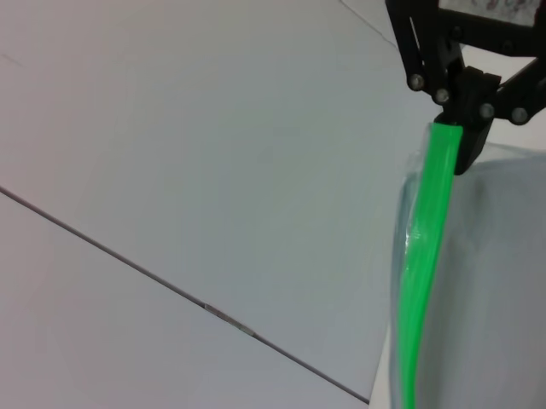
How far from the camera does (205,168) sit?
0.42m

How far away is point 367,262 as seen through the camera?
1.494ft

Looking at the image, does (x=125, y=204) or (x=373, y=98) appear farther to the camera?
(x=373, y=98)

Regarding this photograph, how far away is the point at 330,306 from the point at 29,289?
0.753 feet

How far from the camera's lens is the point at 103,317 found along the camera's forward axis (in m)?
0.37

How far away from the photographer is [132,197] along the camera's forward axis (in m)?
0.39

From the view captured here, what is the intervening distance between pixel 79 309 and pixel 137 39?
213 millimetres

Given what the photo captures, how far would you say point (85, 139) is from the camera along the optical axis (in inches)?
15.22

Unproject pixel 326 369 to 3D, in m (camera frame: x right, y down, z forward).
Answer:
(0.048, 0.132, 0.422)

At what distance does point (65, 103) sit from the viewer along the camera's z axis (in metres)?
0.39

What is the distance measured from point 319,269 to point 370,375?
0.10m

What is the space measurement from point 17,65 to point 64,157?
0.07 meters

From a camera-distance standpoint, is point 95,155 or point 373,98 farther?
point 373,98

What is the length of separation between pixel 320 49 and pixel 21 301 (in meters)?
0.32

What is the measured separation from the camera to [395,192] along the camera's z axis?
47.9 centimetres

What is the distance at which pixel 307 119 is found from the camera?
18.11 inches

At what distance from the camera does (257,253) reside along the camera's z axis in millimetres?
419

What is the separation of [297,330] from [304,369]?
3.1 cm

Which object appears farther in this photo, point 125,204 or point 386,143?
point 386,143

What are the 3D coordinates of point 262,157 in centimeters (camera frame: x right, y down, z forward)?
(-0.4, -4.2, 43.7)

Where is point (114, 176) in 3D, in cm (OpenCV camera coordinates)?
(-11.4, -2.2, 38.9)
